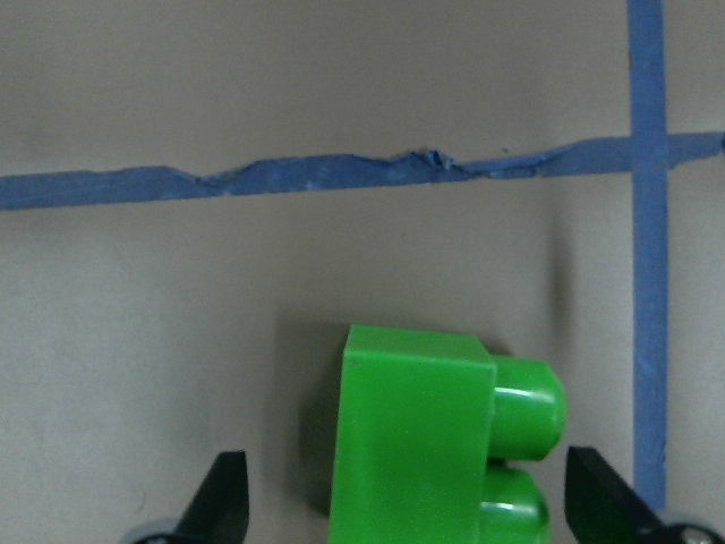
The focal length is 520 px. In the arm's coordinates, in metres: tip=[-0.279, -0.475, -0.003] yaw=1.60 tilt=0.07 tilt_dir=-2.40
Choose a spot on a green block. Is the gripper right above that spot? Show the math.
Green block: at (432, 407)
Spot straight below the gripper: (404, 465)
Offset right in the image ≈ 0.006 m
Offset up in the image ≈ 0.027 m
Image right, in the arm's axes = (cos(yaw), sin(yaw)) = (cos(1.60), sin(1.60)) = (-0.029, 1.000)
Image up, in the arm's axes = (-sin(yaw), cos(yaw)) = (-1.000, -0.029)
Move = offset right × image right + offset up × image up = 0.006 × (-0.029, 1.000) + 0.027 × (-1.000, -0.029) = (-0.027, 0.005) m
Target = tip + move = (-0.279, -0.475) + (-0.027, 0.005) = (-0.306, -0.470) m
Distance to move = √((-0.027)² + 0.005²) = 0.027 m
Lined up (within 0.02 m)? 0.027 ≥ 0.02, so no
